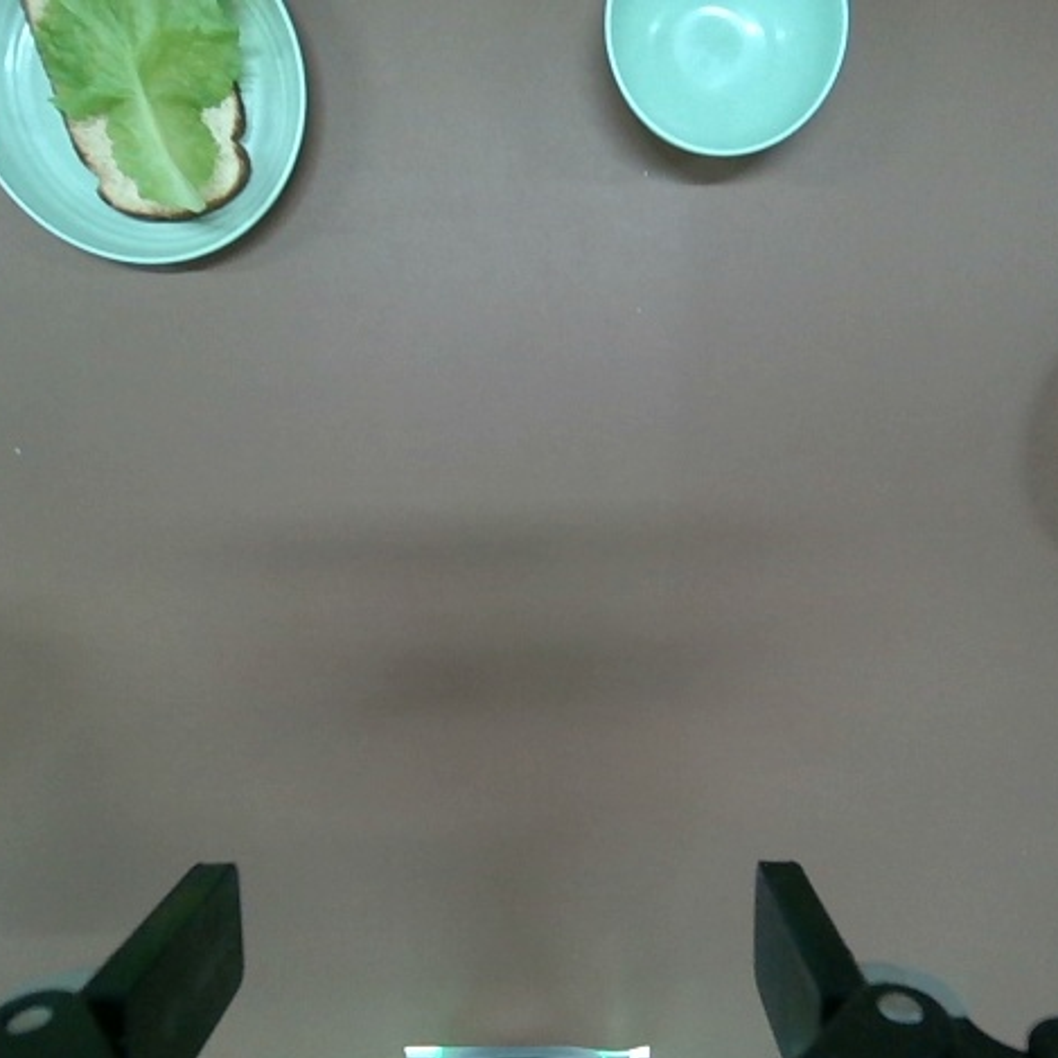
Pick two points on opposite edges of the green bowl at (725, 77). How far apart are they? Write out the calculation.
True span: about 12.3 cm
Edges: (616, 77), (835, 77)
Apparent span = 835 - 616 = 219 px
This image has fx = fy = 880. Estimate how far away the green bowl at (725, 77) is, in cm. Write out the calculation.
Distance = focal length * true span / apparent span = 880 * 12.3 / 219 = 49.4 cm
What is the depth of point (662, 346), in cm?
56.7
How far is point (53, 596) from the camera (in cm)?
59.8
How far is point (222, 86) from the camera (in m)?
0.511
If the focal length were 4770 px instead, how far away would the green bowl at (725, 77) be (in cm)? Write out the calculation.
Distance = focal length * true span / apparent span = 4770 * 12.3 / 219 = 267.9 cm
